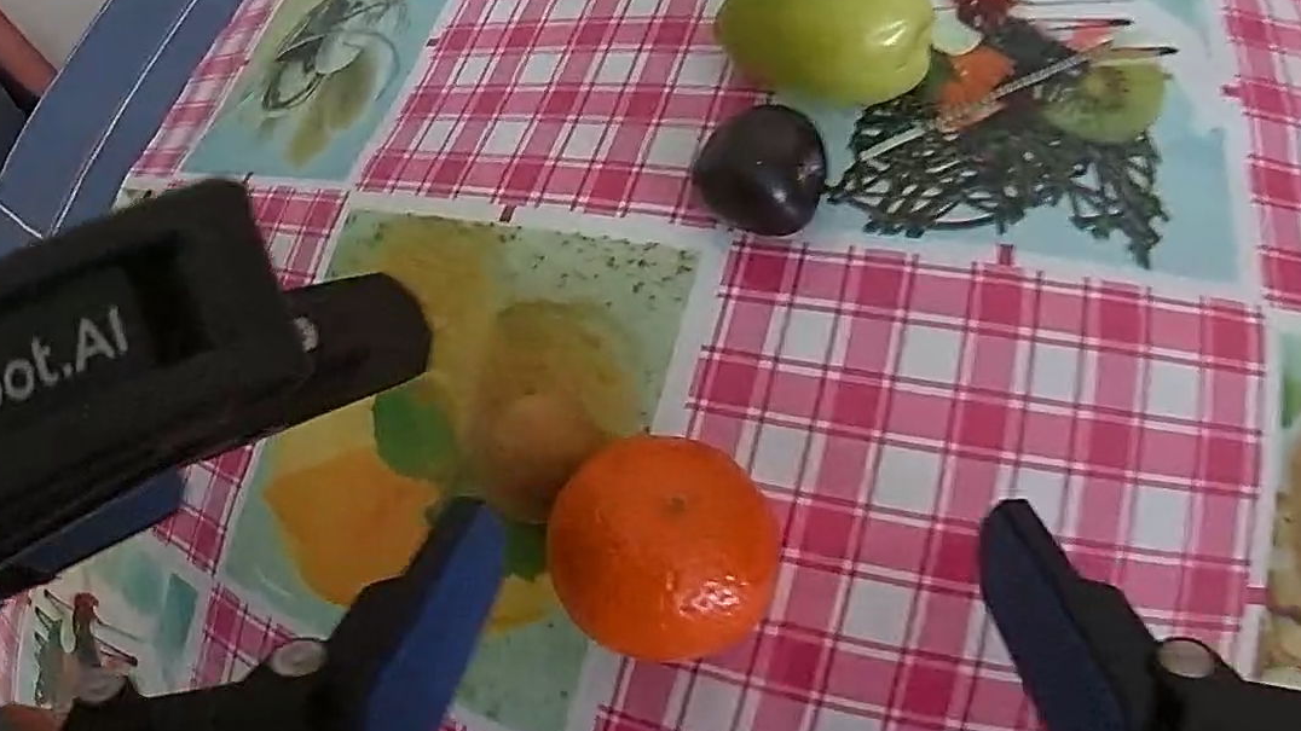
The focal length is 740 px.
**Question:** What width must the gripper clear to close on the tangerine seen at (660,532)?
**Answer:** 3.9 cm

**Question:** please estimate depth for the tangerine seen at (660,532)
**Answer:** 11.3 cm

